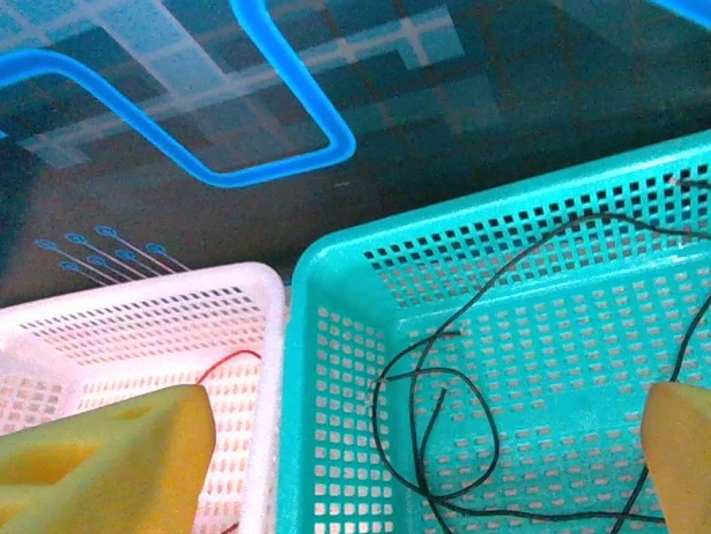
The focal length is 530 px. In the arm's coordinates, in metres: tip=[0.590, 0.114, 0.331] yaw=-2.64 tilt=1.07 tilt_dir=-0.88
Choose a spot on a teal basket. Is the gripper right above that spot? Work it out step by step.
Teal basket: at (565, 345)
Where the gripper would land: (586, 517)
Gap right in the picture ≈ 0.004 m
Gap up in the picture ≈ 0.113 m
Picture right, in the arm's axes = (cos(yaw), sin(yaw)) = (cos(-2.64), sin(-2.64)) = (-0.877, -0.481)
Picture up, in the arm's axes = (-sin(yaw), cos(yaw)) = (0.481, -0.877)
Move = gap right × picture right + gap up × picture up = 0.004 × (-0.877, -0.481) + 0.113 × (0.481, -0.877) = (0.051, -0.101) m
New position = tip + move = (0.590, 0.114) + (0.051, -0.101) = (0.641, 0.013) m
Length of the move = √(0.051² + (-0.101)²) = 0.113 m
Lined up (within 0.02 m)? 0.113 ≥ 0.02, so no
